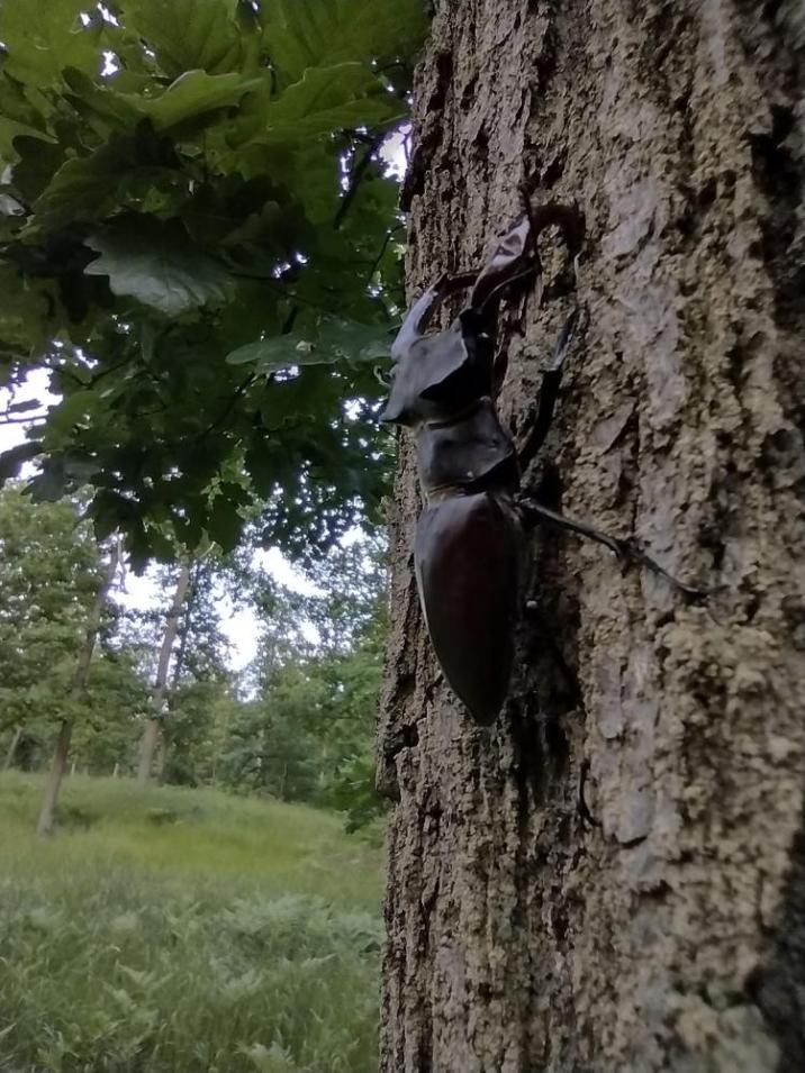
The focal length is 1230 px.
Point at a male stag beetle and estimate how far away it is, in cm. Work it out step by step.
Position in the image: (481, 469)
Opposite edges: (477, 720), (526, 203)
Apparent size = √((526 − 477)² + (720 − 203)²) = 519 px
Actual size ≈ 6.3 cm
Depth = focal length × actual size / apparent size = 1230 × 6.3 / 519 = 14.9 cm
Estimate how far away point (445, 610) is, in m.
0.142
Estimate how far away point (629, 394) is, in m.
0.137
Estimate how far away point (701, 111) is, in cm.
13.9
